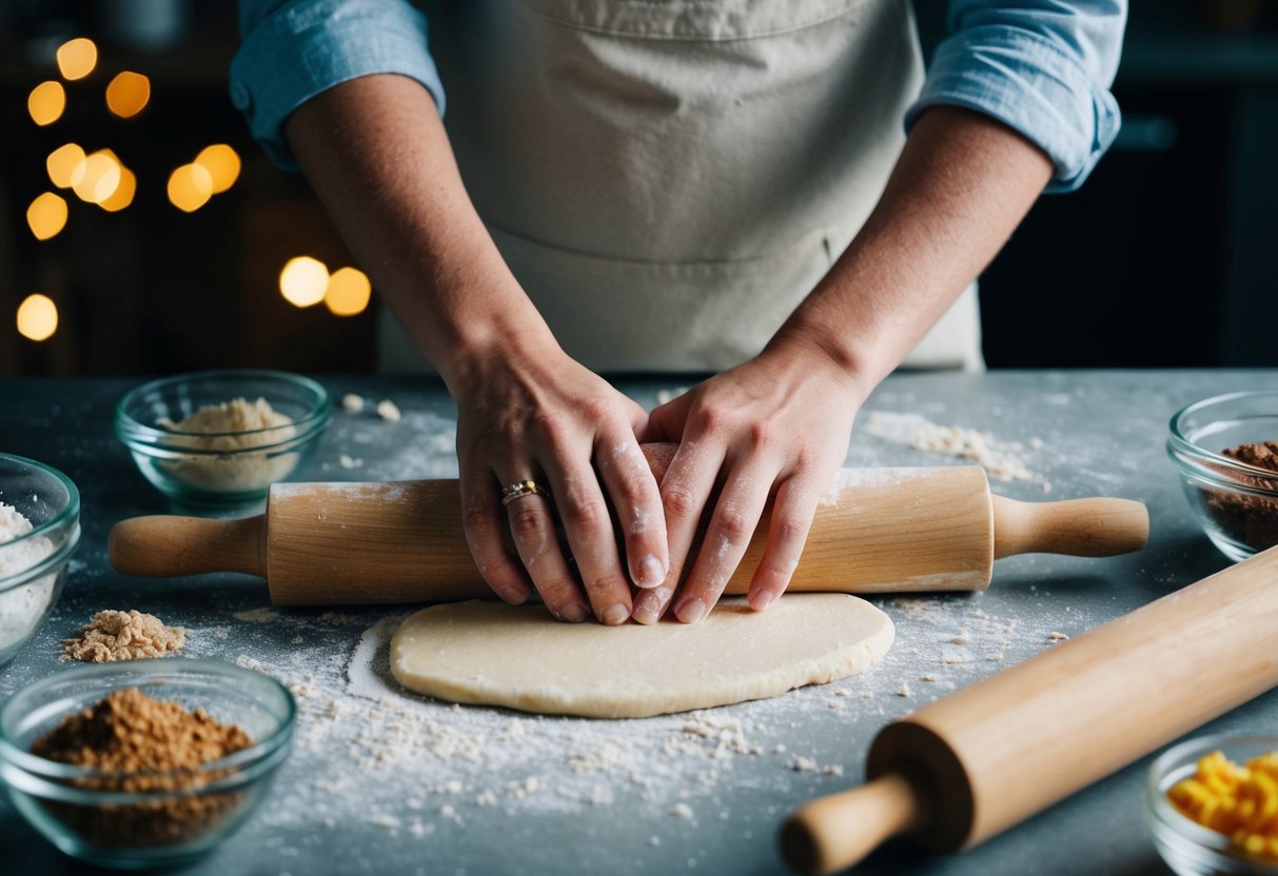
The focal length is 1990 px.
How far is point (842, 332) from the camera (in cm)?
89.0
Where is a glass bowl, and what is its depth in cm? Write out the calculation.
Position in the image: (220, 450)
Edge pixels: (120, 439), (328, 424)
Apparent span = sqrt((328 - 120)**2 + (439 - 424)**2) = 209 px
Actual span ~ 9.6 cm
Distance from the camera = focal length * actual span / apparent span = 1990 * 9.6 / 209 = 91.4 cm
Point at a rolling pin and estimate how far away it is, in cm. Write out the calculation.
Position in the image: (437, 552)
Edge pixels: (107, 552), (1143, 529)
Apparent span = sqrt((1143 - 107)**2 + (552 - 529)**2) = 1036 px
Actual span ~ 43.9 cm
Distance from the camera = focal length * actual span / apparent span = 1990 * 43.9 / 1036 = 84.3 cm
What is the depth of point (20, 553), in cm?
76.6
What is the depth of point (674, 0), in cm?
98.5
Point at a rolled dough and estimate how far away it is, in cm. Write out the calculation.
Position in the image: (636, 655)
Edge pixels: (391, 663), (889, 643)
Apparent span = sqrt((889 - 391)**2 + (663 - 643)**2) = 498 px
Actual span ~ 19.9 cm
Distance from the camera = focal length * actual span / apparent span = 1990 * 19.9 / 498 = 79.5 cm
